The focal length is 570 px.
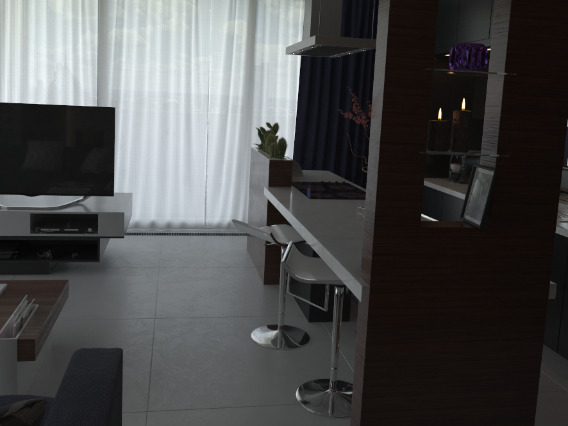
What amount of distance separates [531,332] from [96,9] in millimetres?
4860

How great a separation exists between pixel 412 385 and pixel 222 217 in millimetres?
4036

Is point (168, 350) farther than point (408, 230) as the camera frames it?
Yes

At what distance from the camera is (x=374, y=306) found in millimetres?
2102

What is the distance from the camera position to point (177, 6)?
18.1ft

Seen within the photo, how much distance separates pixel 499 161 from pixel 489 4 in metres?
2.46

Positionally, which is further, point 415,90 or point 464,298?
point 464,298

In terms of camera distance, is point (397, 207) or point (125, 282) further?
point (125, 282)

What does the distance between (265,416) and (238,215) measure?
353cm

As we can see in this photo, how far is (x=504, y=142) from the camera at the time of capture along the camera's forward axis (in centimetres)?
207

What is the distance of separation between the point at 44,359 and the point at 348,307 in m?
1.83

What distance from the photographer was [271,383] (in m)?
2.91

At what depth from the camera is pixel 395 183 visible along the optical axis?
2.02 metres

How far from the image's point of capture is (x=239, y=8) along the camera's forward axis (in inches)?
222

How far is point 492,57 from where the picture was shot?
2.09 metres

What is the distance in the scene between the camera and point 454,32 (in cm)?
454

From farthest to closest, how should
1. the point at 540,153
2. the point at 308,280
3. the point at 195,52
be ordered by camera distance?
1. the point at 195,52
2. the point at 308,280
3. the point at 540,153

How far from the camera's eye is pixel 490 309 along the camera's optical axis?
7.21 feet

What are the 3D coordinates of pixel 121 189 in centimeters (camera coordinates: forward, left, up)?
(575, 166, 24)

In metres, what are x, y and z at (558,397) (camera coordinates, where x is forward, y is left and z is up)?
(2.95, -1.38, -0.92)

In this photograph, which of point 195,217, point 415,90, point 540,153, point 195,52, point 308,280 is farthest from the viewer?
point 195,217

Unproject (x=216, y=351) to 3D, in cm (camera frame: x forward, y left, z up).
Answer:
(323, 38, -77)

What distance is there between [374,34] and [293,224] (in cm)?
346
